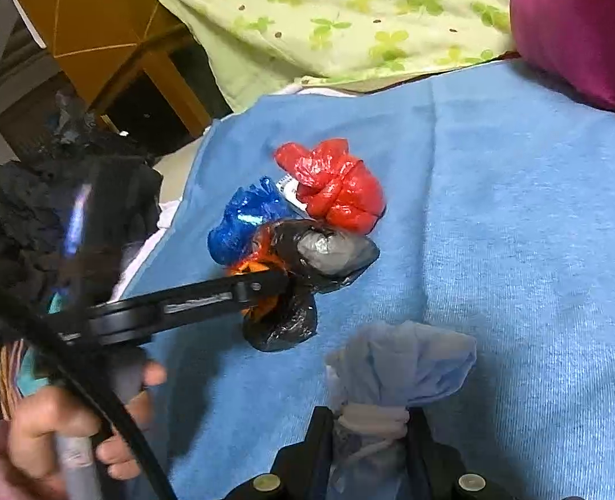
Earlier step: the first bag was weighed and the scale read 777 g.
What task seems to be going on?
Small knotted plastic bags are being picked up and moved with hand-held grippers.

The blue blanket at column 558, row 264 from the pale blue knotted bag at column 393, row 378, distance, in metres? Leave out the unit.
0.136

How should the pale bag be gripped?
Hold it gently but firmly around its tied neck so the thin material doesn't tear.

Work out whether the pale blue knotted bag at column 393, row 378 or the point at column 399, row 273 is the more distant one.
point at column 399, row 273

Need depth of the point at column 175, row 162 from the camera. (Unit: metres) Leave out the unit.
0.905

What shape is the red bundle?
It is a rounded, lumpy shape with a gathered, twisted end.

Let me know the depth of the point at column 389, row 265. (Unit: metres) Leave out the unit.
0.236

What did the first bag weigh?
777 g

